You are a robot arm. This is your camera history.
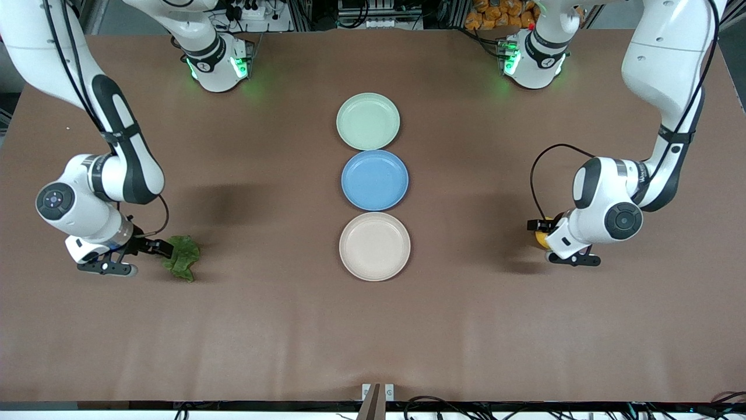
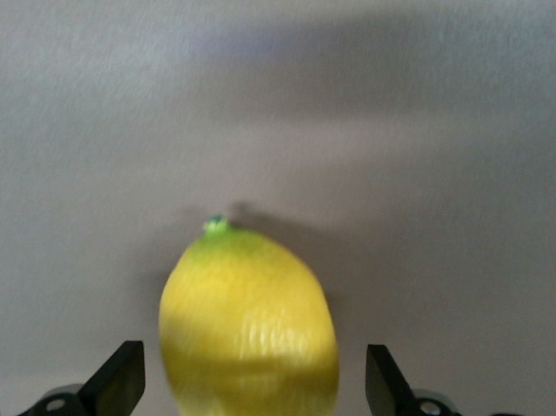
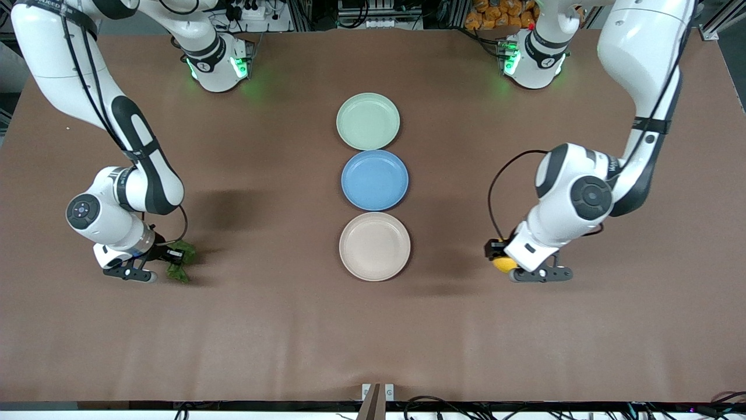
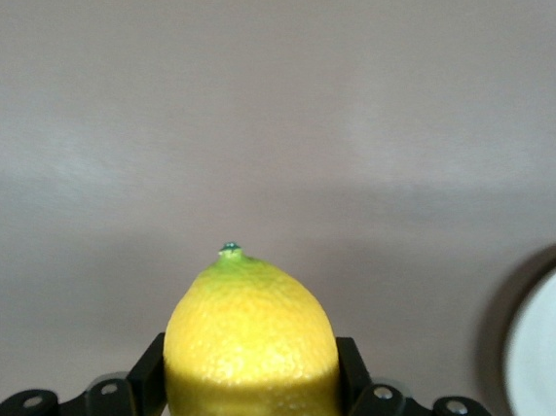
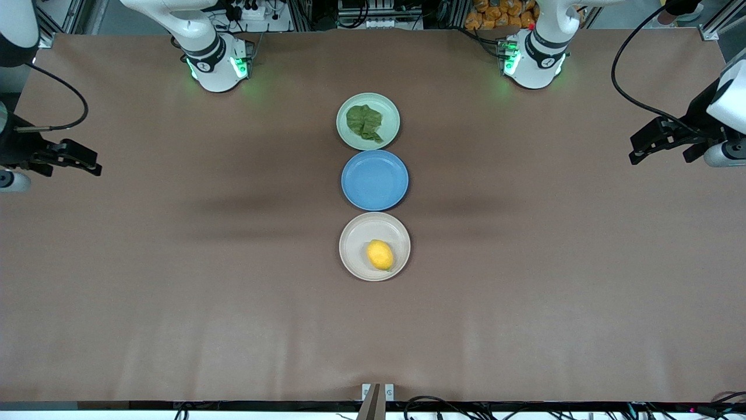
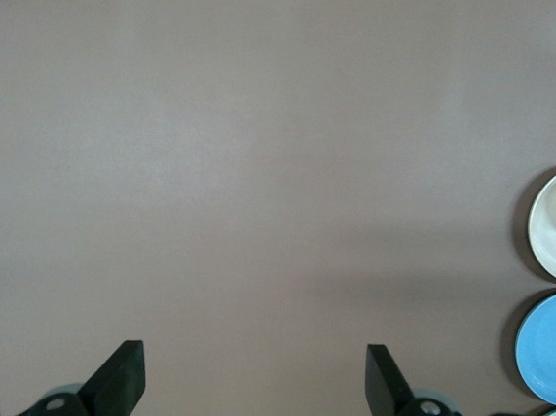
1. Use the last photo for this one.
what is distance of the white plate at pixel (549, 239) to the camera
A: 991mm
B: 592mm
B: 592mm
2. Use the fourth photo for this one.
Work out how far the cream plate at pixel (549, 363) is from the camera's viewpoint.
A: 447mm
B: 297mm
B: 297mm
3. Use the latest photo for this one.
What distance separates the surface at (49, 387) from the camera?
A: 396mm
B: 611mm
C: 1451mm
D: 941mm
B: 611mm
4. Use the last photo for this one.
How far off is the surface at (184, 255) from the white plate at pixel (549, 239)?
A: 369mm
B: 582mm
B: 582mm
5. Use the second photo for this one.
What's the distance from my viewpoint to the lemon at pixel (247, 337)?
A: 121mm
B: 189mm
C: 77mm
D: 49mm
A: 121mm
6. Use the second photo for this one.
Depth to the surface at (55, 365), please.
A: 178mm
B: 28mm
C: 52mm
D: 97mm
A: 178mm
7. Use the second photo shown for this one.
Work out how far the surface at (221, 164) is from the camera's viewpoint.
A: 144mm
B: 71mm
A: 144mm
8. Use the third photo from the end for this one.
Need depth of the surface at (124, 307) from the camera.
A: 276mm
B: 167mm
A: 276mm
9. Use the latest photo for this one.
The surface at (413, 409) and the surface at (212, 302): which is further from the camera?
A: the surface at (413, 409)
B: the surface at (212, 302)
B: the surface at (212, 302)
